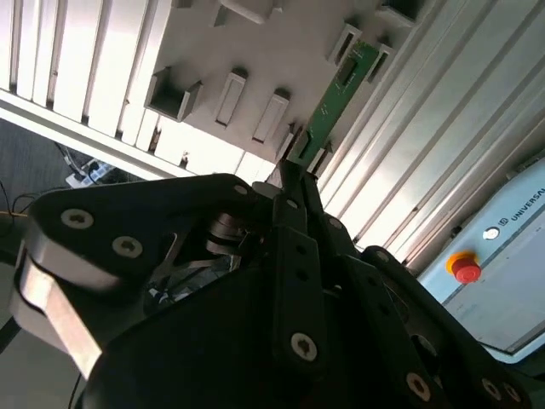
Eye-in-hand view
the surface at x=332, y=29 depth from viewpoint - 31.1 cm
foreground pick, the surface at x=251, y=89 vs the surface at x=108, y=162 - The surface at x=251, y=89
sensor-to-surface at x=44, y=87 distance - 36.2 cm
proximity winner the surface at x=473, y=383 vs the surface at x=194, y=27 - The surface at x=473, y=383
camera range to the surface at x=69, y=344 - 7.1 cm
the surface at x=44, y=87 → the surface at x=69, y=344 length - 38.7 cm
